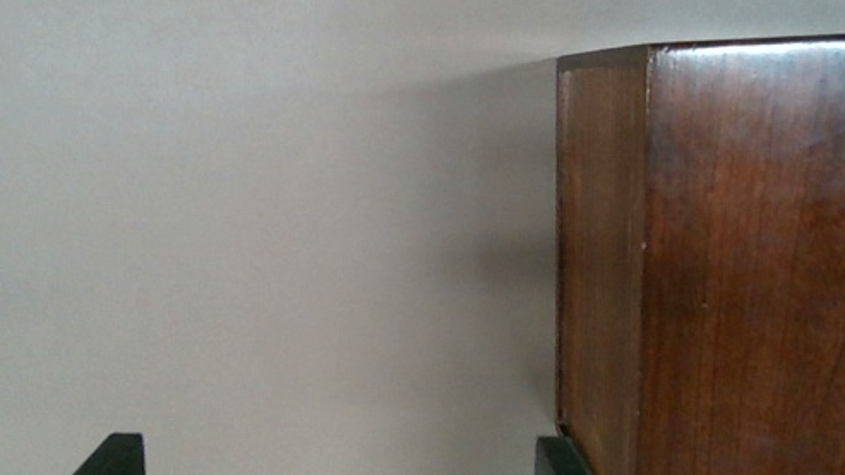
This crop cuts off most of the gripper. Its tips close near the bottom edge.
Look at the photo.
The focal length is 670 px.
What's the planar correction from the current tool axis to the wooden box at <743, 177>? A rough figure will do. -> 216 mm right / 68 mm up
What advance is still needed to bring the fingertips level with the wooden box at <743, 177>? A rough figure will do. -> 219 mm
